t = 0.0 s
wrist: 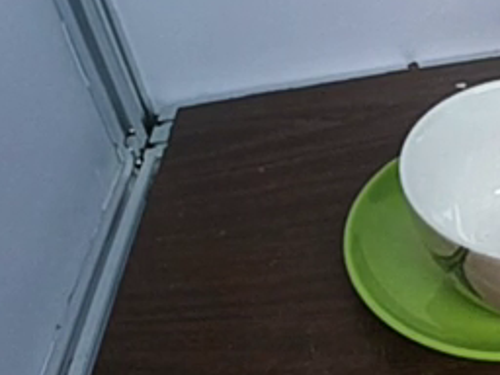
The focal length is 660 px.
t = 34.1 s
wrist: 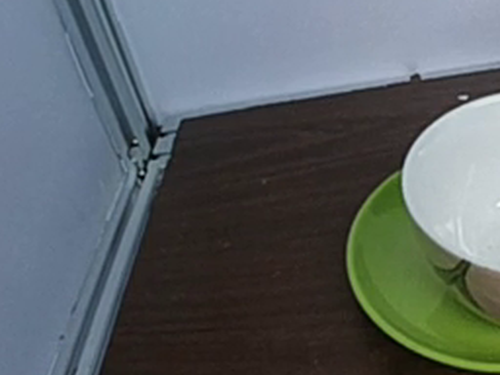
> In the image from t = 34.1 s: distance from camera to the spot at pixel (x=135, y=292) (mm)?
350
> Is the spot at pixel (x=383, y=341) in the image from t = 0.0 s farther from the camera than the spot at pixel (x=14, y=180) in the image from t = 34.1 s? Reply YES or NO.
NO
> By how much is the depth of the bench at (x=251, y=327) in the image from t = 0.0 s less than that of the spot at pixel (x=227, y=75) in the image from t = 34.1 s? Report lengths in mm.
201
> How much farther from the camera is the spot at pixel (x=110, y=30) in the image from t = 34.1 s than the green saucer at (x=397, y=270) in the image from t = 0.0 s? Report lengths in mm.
190
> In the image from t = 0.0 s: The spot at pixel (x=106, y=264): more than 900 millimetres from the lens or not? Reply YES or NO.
NO
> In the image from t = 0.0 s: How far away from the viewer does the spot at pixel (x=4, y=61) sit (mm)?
368
